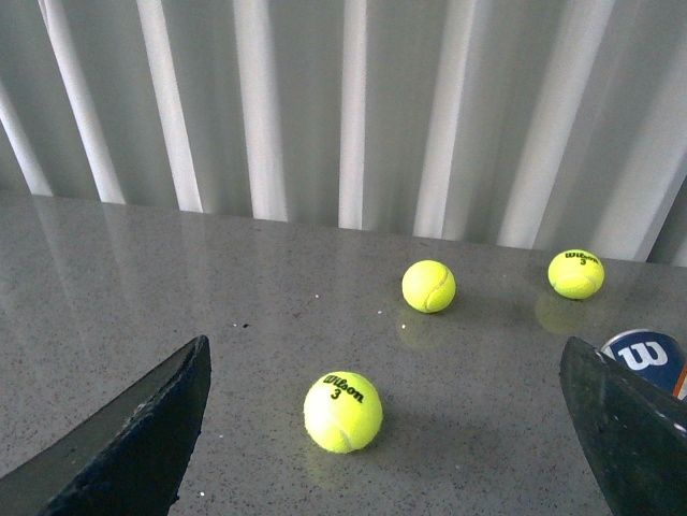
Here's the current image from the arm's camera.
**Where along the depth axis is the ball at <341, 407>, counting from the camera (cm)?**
~35.1 centimeters

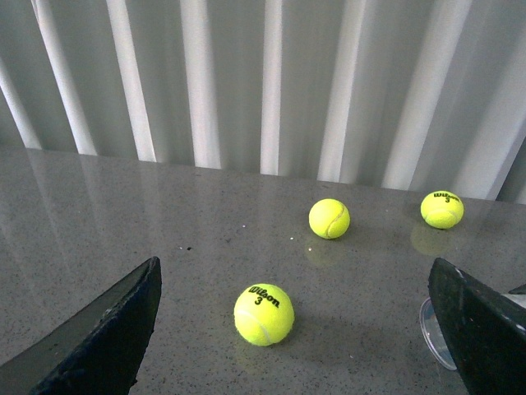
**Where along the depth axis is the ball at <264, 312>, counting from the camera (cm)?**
~35.2 centimeters

